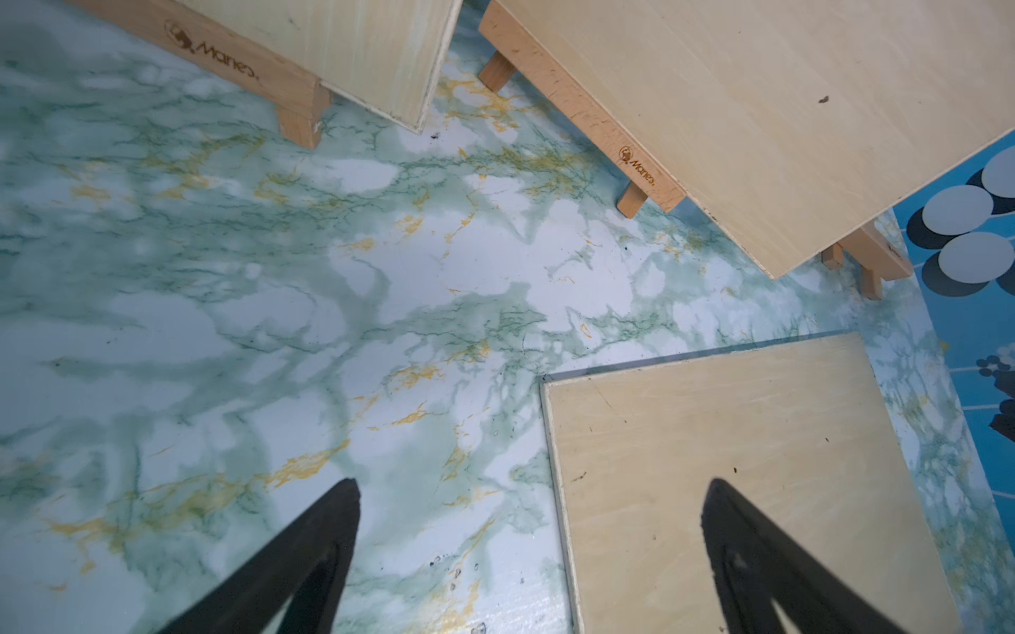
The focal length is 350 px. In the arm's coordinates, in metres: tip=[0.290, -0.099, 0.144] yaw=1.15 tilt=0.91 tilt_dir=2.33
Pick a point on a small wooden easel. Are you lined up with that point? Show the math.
Small wooden easel: at (523, 56)
Spot straight below the gripper: (426, 466)
Offset right in the picture ≈ 0.037 m
Offset up in the picture ≈ 0.265 m
Picture right, in the arm's axes = (cos(yaw), sin(yaw)) = (cos(1.15), sin(1.15)) = (0.408, 0.913)
Picture up, in the arm's axes = (-sin(yaw), cos(yaw)) = (-0.913, 0.408)
Move = offset right × picture right + offset up × picture up = 0.037 × (0.408, 0.913) + 0.265 × (-0.913, 0.408) = (-0.227, 0.142) m
Goal = tip + move = (0.290, -0.099) + (-0.227, 0.142) = (0.063, 0.043) m
Distance to move = √((-0.227)² + 0.142²) = 0.268 m
Lined up (within 0.02 m)? 0.268 ≥ 0.02, so no
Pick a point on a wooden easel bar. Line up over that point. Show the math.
Wooden easel bar: at (164, 22)
Spot straight below the gripper: (426, 466)
Offset right in the picture ≈ -0.155 m
Offset up in the picture ≈ 0.198 m
Picture right, in the arm's axes = (cos(yaw), sin(yaw)) = (cos(1.15), sin(1.15)) = (0.408, 0.913)
Picture up, in the arm's axes = (-sin(yaw), cos(yaw)) = (-0.913, 0.408)
Move = offset right × picture right + offset up × picture up = -0.155 × (0.408, 0.913) + 0.198 × (-0.913, 0.408) = (-0.244, -0.061) m
Goal = tip + move = (0.290, -0.099) + (-0.244, -0.061) = (0.046, -0.160) m
Distance to move = √((-0.244)² + (-0.061)²) = 0.252 m
Lined up to begin with (within 0.02 m)? 0.252 ≥ 0.02, so no
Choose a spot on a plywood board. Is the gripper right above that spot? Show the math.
Plywood board: at (773, 419)
Spot straight below the gripper: (426, 466)
Offset right in the picture ≈ 0.315 m
Offset up in the picture ≈ 0.028 m
Picture right, in the arm's axes = (cos(yaw), sin(yaw)) = (cos(1.15), sin(1.15)) = (0.408, 0.913)
Picture up, in the arm's axes = (-sin(yaw), cos(yaw)) = (-0.913, 0.408)
Move = offset right × picture right + offset up × picture up = 0.315 × (0.408, 0.913) + 0.028 × (-0.913, 0.408) = (0.103, 0.299) m
Goal = tip + move = (0.290, -0.099) + (0.103, 0.299) = (0.393, 0.200) m
Distance to move = √(0.103² + 0.299²) = 0.316 m
Lined up (within 0.02 m)? 0.316 ≥ 0.02, so no
